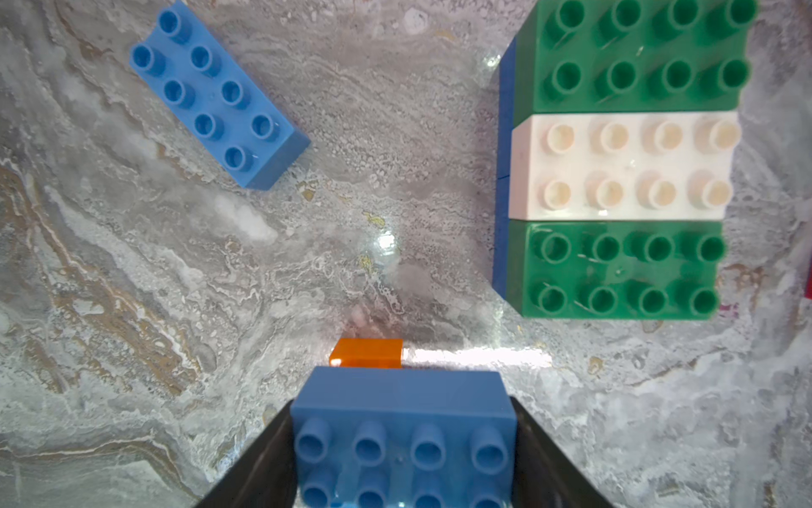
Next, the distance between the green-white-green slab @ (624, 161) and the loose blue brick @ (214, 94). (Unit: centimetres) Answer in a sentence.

Measured in 3D, the distance from the green-white-green slab to the loose blue brick is 15.1 centimetres.

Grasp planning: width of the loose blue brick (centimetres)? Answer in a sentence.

The loose blue brick has a width of 3.1 centimetres.

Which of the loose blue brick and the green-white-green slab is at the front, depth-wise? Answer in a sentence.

In the depth comparison of the loose blue brick and the green-white-green slab, the closer one is the green-white-green slab.

